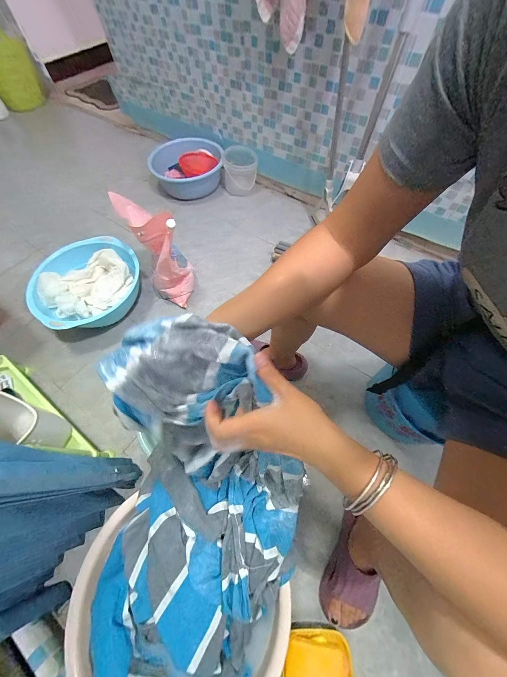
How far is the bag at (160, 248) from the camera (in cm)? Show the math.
Edges: (125, 197), (183, 309)
Actual size ≈ 41.2 cm
Size in pixels = √((183 − 125)² + (309 − 197)²) = 126 px
Focal length ≈ 250 px
Distance = focal length × actual size / size in pixels = 250 × 41.2 / 126 = 81.7 cm
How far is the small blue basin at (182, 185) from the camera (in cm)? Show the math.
Edges: (147, 168), (222, 168)
Actual size ≈ 34.7 cm
Size in pixels = 222 − 147 = 75 px
Distance = focal length × actual size / size in pixels = 250 × 34.7 / 75 = 115.7 cm
